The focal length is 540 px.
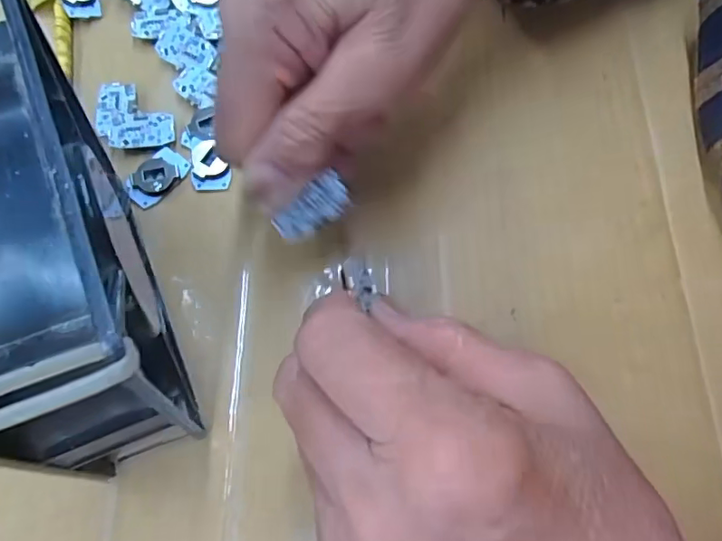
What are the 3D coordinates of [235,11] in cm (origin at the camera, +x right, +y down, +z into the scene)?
(-3.8, -7.8, 16.0)

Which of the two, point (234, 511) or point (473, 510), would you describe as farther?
point (234, 511)

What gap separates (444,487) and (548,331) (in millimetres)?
130

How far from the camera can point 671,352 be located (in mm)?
221

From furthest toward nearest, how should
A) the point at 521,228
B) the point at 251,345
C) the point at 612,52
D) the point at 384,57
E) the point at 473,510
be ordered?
1. the point at 612,52
2. the point at 521,228
3. the point at 251,345
4. the point at 384,57
5. the point at 473,510

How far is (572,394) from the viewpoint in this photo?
0.482ft

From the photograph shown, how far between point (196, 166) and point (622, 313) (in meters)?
0.196

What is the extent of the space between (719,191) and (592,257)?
6.8cm

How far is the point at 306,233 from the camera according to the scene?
0.204 m

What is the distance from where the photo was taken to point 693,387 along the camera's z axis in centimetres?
21.6

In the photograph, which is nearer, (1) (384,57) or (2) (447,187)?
(1) (384,57)

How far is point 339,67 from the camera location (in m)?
0.169

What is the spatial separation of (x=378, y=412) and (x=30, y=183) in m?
0.092

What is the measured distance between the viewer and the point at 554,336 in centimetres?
22.3

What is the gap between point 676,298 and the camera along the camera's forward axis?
0.231 metres

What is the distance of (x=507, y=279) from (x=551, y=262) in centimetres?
2.1

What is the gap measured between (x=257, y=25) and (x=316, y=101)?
0.093 ft

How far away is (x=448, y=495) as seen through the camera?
111 mm

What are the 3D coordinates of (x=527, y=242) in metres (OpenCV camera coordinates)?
(0.074, -0.013, 0.242)

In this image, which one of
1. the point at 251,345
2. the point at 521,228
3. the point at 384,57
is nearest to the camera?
the point at 384,57

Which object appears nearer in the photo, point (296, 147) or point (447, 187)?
point (296, 147)

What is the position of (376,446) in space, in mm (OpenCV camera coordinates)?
(3, 40, 123)

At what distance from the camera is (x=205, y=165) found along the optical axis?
24.2 cm
